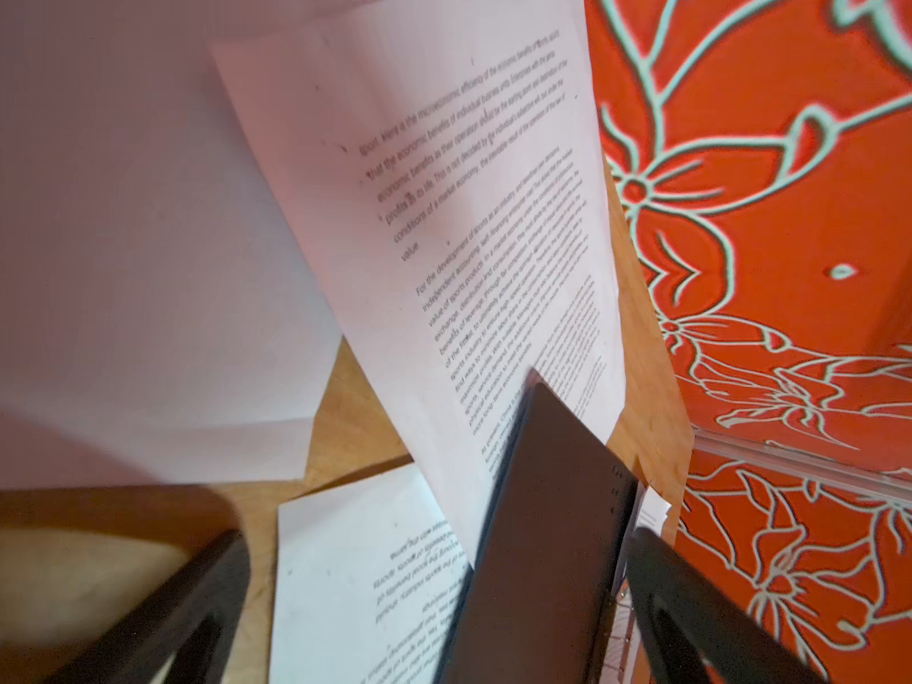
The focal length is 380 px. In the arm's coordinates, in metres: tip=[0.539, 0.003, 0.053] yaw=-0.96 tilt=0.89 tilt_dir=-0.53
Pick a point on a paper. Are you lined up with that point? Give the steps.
Paper: at (373, 566)
Spot straight below the gripper: (339, 494)
Offset right in the picture ~ 0.013 m
Offset up in the picture ~ -0.031 m
Picture right, in the arm's axes = (cos(yaw), sin(yaw)) = (cos(-0.96), sin(-0.96)) = (0.574, -0.819)
Picture up, in the arm's axes = (-sin(yaw), cos(yaw)) = (0.819, 0.574)
Move = offset right * picture right + offset up * picture up = 0.013 * (0.574, -0.819) + (-0.031) * (0.819, 0.574) = (-0.018, -0.028) m
Target = tip + move = (0.539, 0.003) + (-0.018, -0.028) = (0.521, -0.025) m
Distance to move = sqrt((-0.018)**2 + (-0.028)**2) = 0.033 m
Lined up (within 0.02 m)? 0.033 >= 0.02, so no
